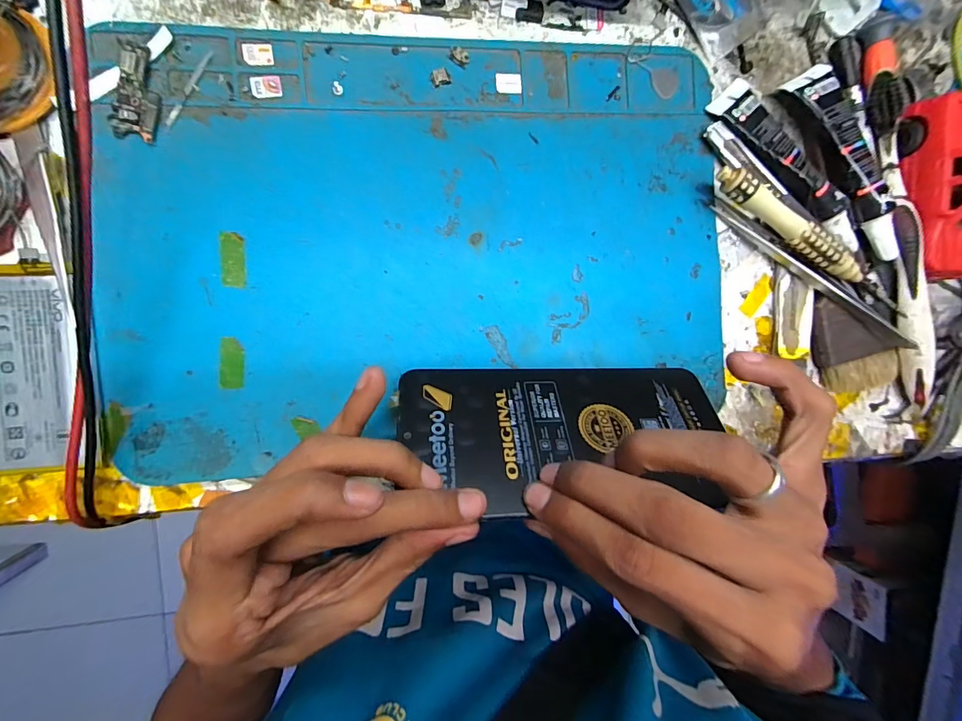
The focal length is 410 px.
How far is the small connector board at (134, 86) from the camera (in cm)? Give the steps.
Edge pixels: (148, 41), (132, 134)
Physical span ~ 4.0 cm
Apparent span = sqrt((148 - 132)**2 + (134 - 41)**2) = 94 px
Depth = focal length * physical span / apparent span = 410 * 4.0 / 94 = 17.4 cm
